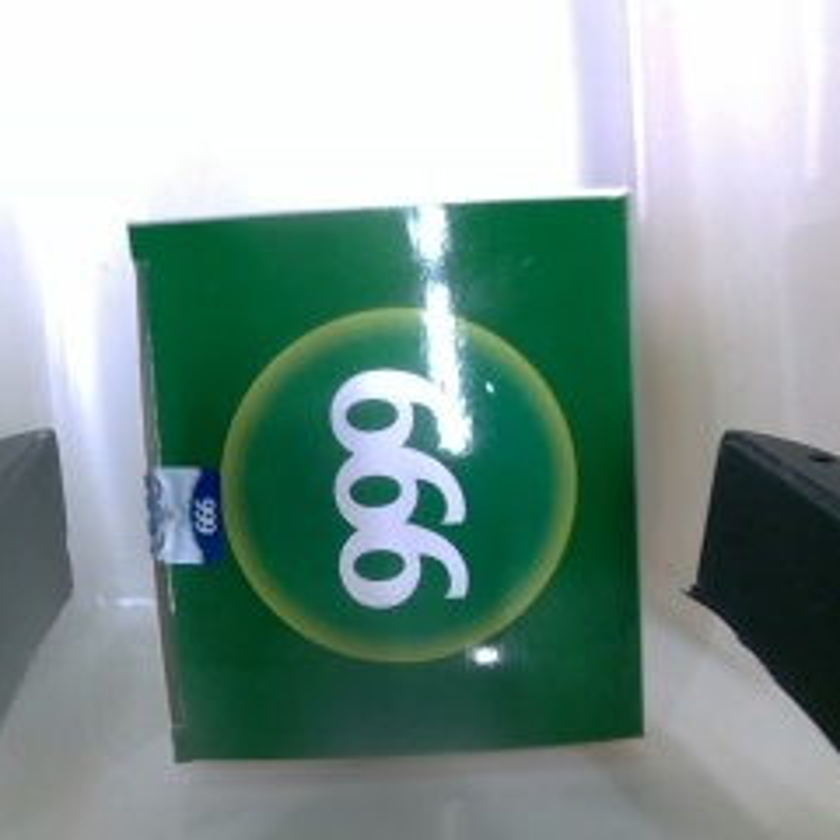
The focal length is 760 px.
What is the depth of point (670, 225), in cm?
20.0
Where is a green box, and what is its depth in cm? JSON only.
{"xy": [386, 365], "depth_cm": 12.3}
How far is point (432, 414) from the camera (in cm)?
12.3
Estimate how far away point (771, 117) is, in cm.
19.6
